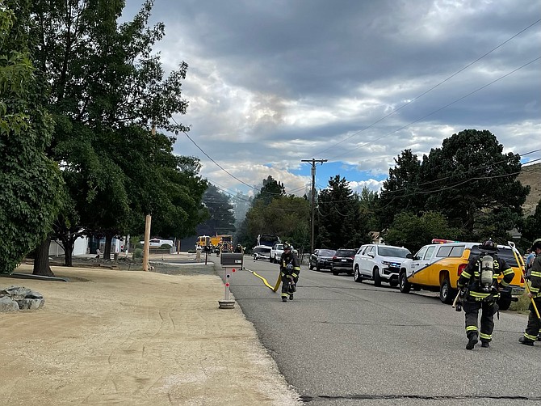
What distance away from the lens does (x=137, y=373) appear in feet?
24.5

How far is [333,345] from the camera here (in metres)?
9.45

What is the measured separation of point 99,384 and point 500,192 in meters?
44.9

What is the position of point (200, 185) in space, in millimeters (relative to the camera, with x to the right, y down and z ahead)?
(-7398, -1839, 61469)

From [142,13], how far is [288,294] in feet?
44.1

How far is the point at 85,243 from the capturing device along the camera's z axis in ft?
211

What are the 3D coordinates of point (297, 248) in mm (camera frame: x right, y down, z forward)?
(3321, 5601, 71250)

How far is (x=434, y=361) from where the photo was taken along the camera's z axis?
8336 mm

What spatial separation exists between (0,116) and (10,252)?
9900 mm

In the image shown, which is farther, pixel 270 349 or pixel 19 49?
pixel 19 49

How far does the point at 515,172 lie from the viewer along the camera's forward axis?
47281 mm

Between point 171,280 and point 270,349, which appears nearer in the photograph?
point 270,349

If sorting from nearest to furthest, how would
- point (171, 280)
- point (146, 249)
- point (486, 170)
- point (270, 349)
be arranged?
point (270, 349) < point (171, 280) < point (146, 249) < point (486, 170)

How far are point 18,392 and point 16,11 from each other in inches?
555

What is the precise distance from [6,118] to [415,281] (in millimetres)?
15317

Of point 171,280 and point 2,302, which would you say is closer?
point 2,302

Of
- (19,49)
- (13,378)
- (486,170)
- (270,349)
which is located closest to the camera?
(13,378)

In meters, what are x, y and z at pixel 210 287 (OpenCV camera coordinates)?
(-2.44, 3.42, 23.50)

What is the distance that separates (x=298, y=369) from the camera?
7.74m

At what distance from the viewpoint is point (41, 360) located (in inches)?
316

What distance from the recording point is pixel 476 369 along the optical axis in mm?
7883

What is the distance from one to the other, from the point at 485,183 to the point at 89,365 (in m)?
44.1

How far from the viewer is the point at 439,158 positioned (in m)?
51.2
